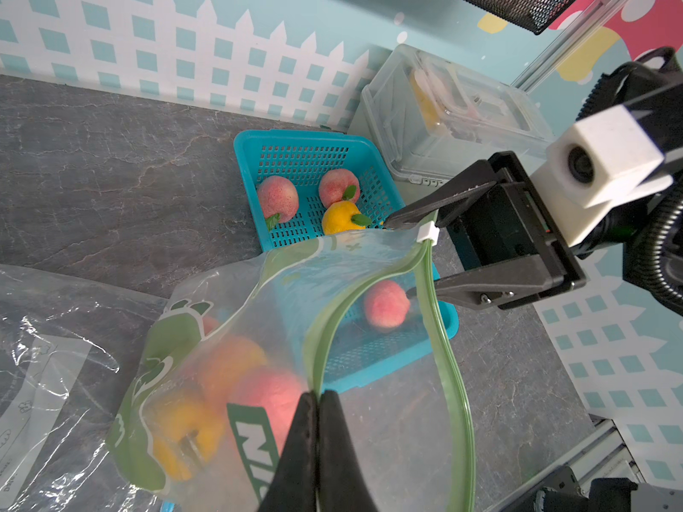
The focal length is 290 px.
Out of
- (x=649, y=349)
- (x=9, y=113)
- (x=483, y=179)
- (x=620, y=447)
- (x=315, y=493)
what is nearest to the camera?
(x=315, y=493)

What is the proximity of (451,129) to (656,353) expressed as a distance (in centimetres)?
58.9

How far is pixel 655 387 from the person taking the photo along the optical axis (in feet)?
2.06

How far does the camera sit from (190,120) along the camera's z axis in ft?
1.60

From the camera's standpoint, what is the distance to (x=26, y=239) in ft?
1.03

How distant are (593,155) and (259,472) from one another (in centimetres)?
18.7

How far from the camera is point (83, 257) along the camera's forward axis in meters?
0.33

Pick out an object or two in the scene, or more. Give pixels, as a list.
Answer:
- flat clear bag (15, 377)

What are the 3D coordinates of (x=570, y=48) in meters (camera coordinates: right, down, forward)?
(0.520, -0.445, 0.688)

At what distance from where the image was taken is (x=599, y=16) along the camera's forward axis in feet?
2.12

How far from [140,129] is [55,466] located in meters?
0.43

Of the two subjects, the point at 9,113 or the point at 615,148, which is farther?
the point at 9,113

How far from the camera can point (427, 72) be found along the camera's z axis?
1.675ft

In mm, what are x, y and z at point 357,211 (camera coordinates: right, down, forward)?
(25, -74, 506)

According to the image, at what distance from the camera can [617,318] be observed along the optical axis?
0.66 m

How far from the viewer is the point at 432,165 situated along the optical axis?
0.54 m

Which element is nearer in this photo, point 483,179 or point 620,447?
point 483,179

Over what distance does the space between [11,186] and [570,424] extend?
3.268 feet
